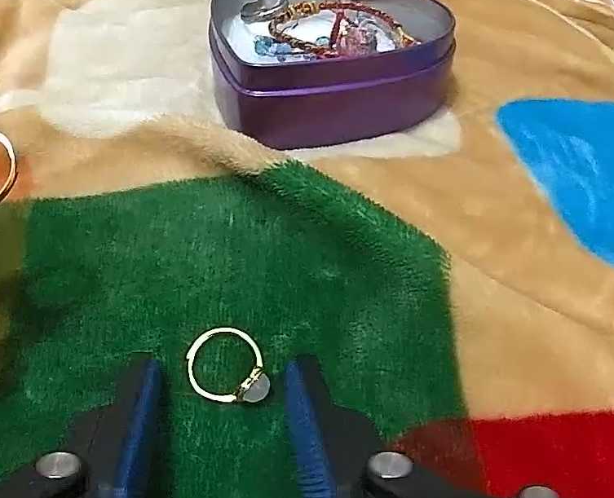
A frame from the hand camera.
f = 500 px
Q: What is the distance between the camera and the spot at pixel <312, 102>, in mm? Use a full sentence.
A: The camera's distance to the spot at pixel <312, 102> comes out to 158 mm.
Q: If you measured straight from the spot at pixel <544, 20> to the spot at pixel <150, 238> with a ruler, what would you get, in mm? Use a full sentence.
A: Measured point to point, the spot at pixel <544, 20> and the spot at pixel <150, 238> are 248 mm apart.
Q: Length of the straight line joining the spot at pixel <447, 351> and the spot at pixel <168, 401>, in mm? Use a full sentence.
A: From the spot at pixel <447, 351> to the spot at pixel <168, 401> it is 67 mm.
